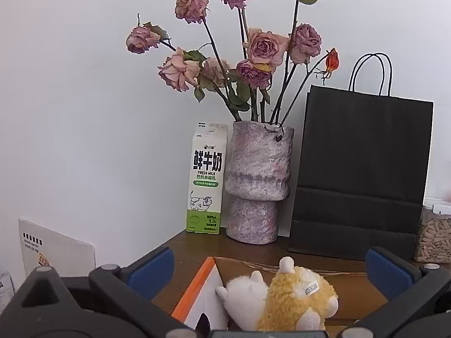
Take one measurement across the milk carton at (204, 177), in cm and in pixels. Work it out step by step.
Physical span: about 7.1 cm
Edge pixels: (189, 176), (222, 179)
Apparent span = sqrt((222 - 189)^2 + (179 - 176)^2) = 33 px
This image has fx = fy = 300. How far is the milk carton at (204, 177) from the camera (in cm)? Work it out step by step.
Distance = focal length * physical span / apparent span = 300 * 7.1 / 33 = 64.5 cm
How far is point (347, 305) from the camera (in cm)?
32.8
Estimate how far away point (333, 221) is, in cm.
56.9
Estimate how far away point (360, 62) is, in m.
0.64
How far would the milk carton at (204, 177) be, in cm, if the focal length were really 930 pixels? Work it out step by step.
Distance = focal length * physical span / apparent span = 930 * 7.1 / 33 = 200.1 cm
